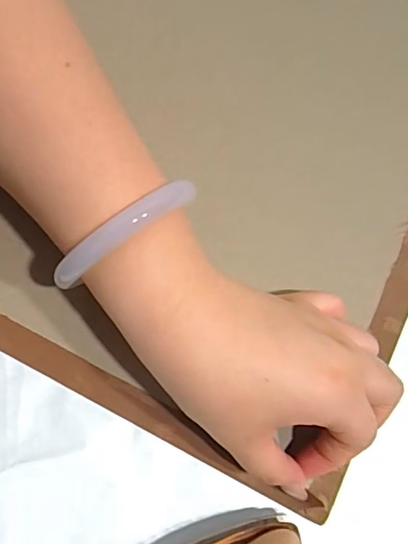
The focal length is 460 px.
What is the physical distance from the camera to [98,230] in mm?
204

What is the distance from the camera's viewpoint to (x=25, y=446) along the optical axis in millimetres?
247

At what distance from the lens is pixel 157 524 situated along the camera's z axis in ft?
0.86

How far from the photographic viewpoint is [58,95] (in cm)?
19.9

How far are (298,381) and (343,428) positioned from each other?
0.04 m

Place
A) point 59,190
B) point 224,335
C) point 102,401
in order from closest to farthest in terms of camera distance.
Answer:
1. point 59,190
2. point 224,335
3. point 102,401

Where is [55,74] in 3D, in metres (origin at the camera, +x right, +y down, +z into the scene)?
(-0.068, -0.087, 0.197)

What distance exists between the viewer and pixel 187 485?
27.0 cm

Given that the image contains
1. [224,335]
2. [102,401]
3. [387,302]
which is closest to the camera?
[224,335]

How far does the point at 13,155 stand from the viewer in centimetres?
19.6

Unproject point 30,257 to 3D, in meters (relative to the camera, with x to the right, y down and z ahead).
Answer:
(-0.109, -0.008, 0.270)

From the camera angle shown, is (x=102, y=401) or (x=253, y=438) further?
(x=102, y=401)

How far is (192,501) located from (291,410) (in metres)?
0.10

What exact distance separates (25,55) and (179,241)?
0.352 ft

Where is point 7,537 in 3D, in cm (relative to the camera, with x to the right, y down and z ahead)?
(-10.9, 14.8, 23.5)

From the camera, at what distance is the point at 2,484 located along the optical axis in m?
0.24

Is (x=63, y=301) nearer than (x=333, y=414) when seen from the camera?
No

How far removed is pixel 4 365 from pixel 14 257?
0.216ft

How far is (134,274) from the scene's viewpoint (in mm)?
206

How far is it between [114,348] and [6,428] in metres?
0.08

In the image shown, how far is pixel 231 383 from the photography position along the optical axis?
21.7cm

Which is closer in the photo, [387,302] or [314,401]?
[314,401]

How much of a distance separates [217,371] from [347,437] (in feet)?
0.27
